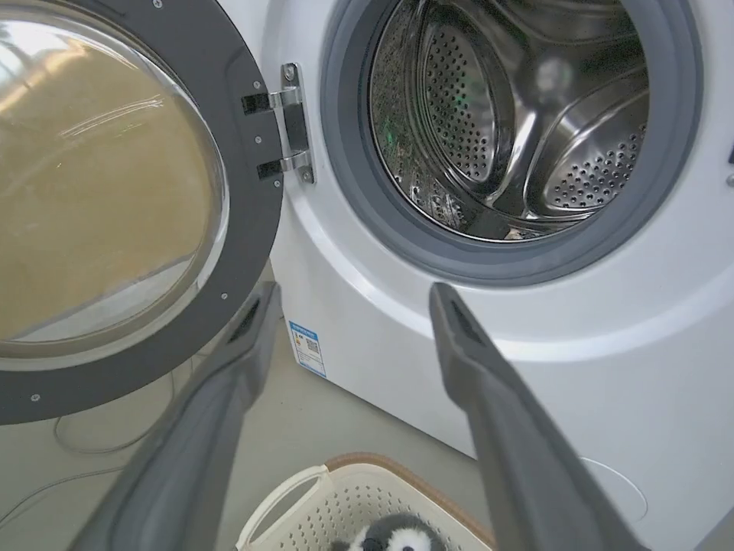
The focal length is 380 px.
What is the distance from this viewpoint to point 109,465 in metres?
0.604

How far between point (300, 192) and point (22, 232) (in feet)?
1.005

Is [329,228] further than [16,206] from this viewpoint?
Yes

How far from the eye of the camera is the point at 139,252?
40.9cm

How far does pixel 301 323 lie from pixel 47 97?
1.453 feet

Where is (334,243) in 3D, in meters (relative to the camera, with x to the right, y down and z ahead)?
(-0.045, -0.045, 0.519)

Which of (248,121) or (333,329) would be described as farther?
(333,329)

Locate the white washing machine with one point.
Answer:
[664, 321]

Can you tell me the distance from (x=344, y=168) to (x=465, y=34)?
1.306ft

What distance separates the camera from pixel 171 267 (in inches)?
17.18

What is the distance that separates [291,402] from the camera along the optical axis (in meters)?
0.691

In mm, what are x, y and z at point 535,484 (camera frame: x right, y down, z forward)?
(27, 34, 62)

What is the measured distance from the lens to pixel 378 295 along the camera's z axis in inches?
20.13

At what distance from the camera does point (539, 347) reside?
40.1 centimetres

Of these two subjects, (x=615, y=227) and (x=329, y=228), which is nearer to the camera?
(x=615, y=227)

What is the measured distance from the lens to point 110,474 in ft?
1.931

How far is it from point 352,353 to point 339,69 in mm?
399

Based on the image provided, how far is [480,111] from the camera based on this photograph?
2.255ft

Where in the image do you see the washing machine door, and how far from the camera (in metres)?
(245,252), 0.475 metres

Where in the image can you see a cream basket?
(296, 497)
